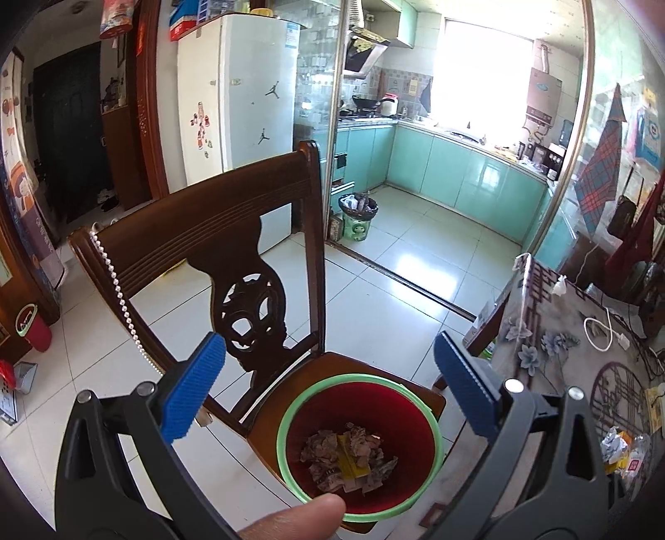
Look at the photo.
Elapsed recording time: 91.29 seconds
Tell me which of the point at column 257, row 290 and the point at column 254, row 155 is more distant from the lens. The farther one is the point at column 254, row 155.
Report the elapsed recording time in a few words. 91.29 seconds
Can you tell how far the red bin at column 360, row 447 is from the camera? Close to 0.41 m.
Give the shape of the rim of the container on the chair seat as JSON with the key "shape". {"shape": "round"}
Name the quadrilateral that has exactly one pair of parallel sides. A trapezoid (or trapezium)
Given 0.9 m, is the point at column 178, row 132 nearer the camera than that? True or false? False
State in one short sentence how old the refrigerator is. The photo can't show how old the refrigerator is.
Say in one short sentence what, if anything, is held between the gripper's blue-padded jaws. The gripper's jaws are open and not holding anything.
